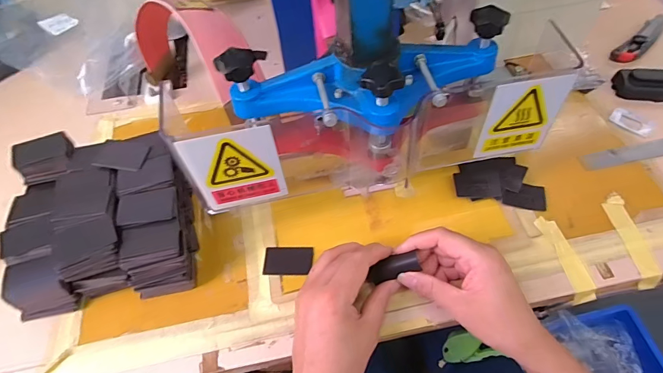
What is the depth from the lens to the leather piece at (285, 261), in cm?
44.3
